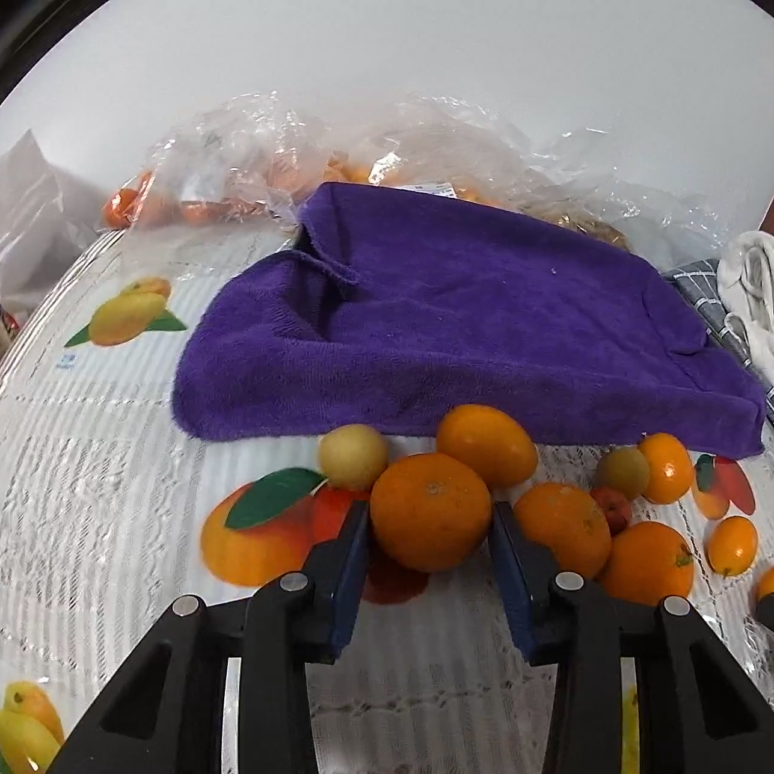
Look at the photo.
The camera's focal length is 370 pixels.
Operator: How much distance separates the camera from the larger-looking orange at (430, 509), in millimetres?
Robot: 105
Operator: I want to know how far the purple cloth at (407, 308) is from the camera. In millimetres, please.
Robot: 203
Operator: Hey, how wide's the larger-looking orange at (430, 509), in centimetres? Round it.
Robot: 4
